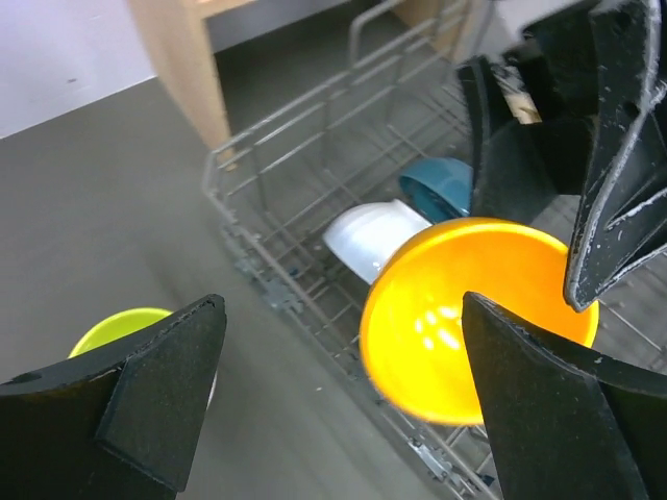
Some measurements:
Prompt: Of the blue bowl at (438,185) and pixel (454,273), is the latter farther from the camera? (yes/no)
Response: no

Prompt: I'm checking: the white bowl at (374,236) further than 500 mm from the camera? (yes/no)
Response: no

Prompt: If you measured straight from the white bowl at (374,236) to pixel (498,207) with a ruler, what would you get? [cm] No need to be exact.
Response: 11 cm

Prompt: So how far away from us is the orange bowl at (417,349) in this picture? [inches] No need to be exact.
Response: 9 in

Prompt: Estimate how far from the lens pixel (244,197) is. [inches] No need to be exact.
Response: 19 in

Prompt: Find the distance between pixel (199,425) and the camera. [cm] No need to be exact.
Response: 12 cm

